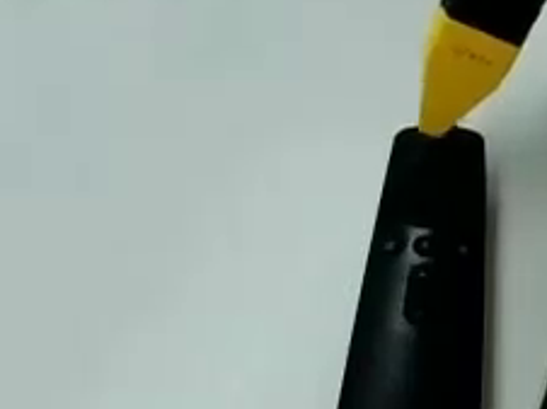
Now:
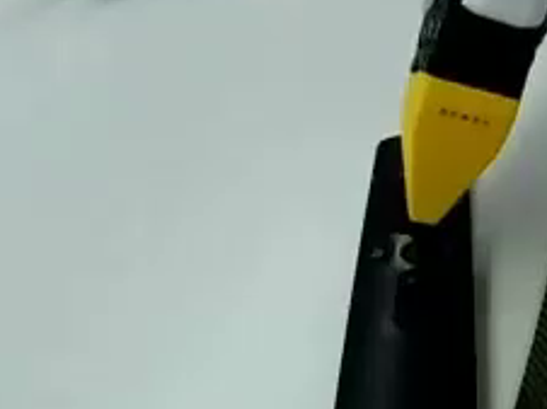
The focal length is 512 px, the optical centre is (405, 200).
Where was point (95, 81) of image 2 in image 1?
[129, 54]
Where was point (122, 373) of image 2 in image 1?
[155, 344]
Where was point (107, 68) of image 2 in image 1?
[141, 42]
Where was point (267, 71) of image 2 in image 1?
[303, 51]
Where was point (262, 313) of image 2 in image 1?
[298, 288]
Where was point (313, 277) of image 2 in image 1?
[349, 255]
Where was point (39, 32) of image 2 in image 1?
[71, 5]
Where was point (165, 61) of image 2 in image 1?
[200, 37]
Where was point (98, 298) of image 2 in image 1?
[131, 269]
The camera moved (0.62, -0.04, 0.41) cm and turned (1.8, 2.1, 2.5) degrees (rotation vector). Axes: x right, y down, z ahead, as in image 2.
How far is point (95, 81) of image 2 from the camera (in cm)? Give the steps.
Match in image 1: (129, 54)
Lens distortion: too large to triangulate
Depth: about 29.0 cm
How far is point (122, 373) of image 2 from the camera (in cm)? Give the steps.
Match in image 1: (155, 344)
Lens distortion: too large to triangulate
Depth: about 14.0 cm
